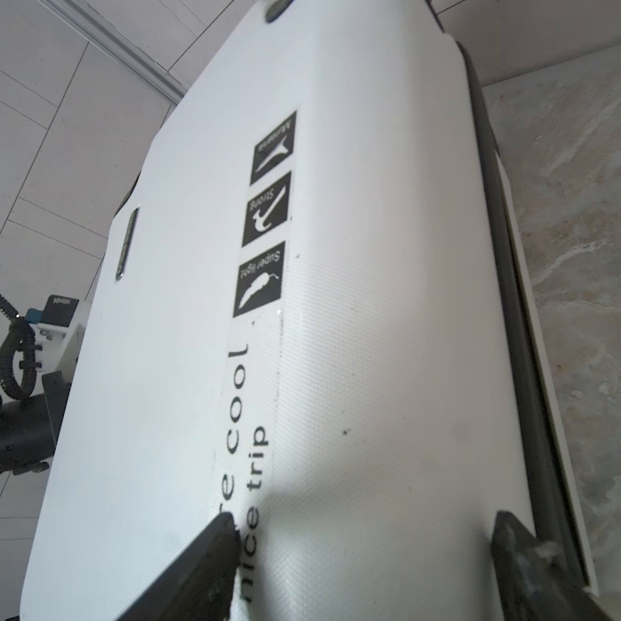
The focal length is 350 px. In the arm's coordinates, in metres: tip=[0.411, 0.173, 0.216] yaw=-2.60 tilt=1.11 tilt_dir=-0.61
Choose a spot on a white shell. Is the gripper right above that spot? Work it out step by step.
White shell: at (361, 323)
Where the gripper would land: (351, 533)
Offset right in the image ≈ 0.017 m
Offset up in the image ≈ 0.048 m
Image right, in the arm's axes = (cos(yaw), sin(yaw)) = (cos(-2.60), sin(-2.60)) = (-0.857, -0.516)
Image up, in the arm's axes = (-sin(yaw), cos(yaw)) = (0.516, -0.857)
Move = offset right × image right + offset up × image up = 0.017 × (-0.857, -0.516) + 0.048 × (0.516, -0.857) = (0.010, -0.050) m
Goal = tip + move = (0.411, 0.173) + (0.010, -0.050) = (0.421, 0.123) m
Distance to move = √(0.010² + (-0.050)²) = 0.051 m
Lined up (within 0.02 m)? 0.051 ≥ 0.02, so no
